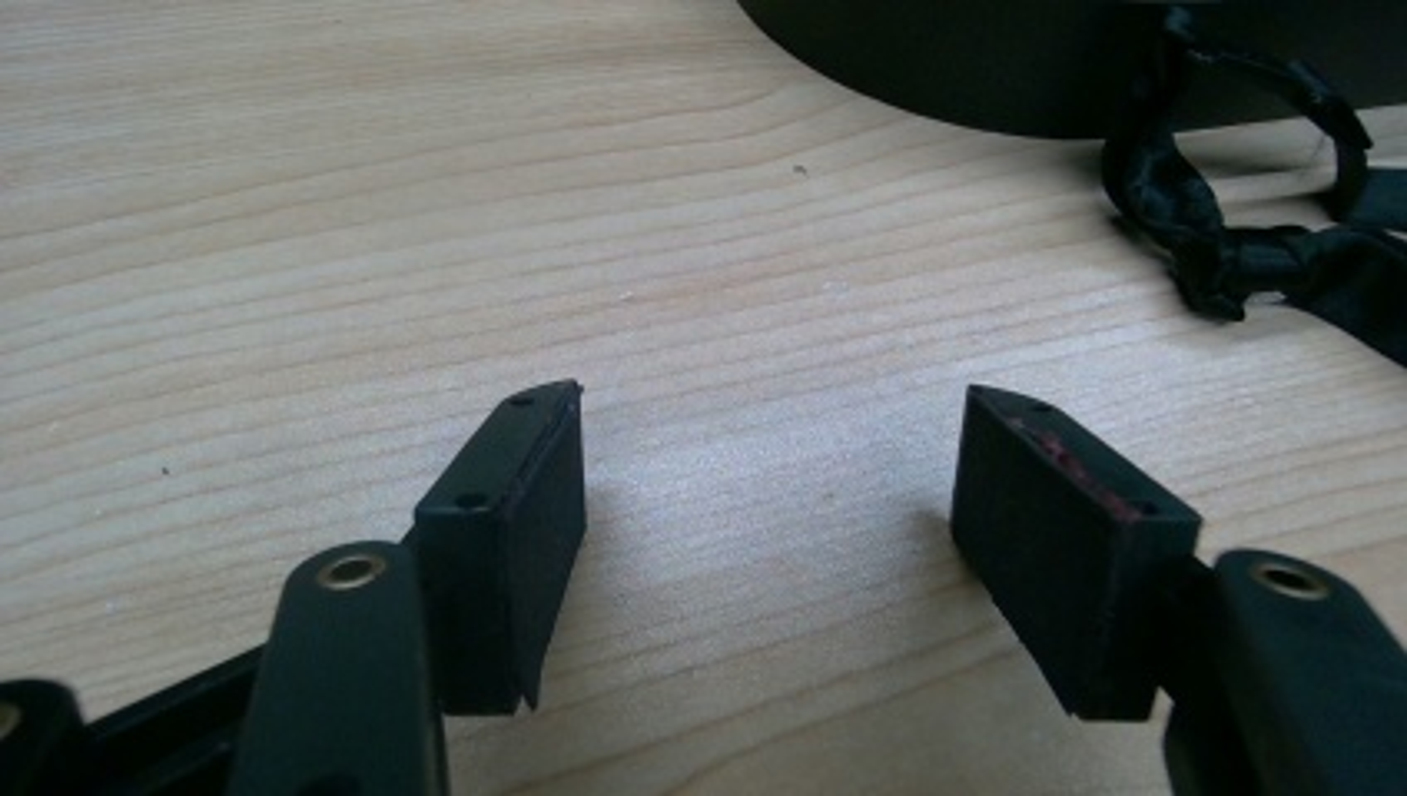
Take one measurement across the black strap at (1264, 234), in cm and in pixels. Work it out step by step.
Real size ≈ 4.2 cm
Opposite edges: (1226, 320), (1330, 87)
Size in pixels = √((1330 - 1226)² + (320 - 87)²) = 255 px
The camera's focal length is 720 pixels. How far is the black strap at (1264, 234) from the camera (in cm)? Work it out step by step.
Distance = focal length · real size / size in pixels = 720 · 4.2 / 255 = 11.9 cm
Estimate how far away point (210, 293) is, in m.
0.13
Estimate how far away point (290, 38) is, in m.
0.17
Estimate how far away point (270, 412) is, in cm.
11.6
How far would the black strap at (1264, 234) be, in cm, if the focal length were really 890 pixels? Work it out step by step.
Distance = focal length · real size / size in pixels = 890 · 4.2 / 255 = 14.7 cm
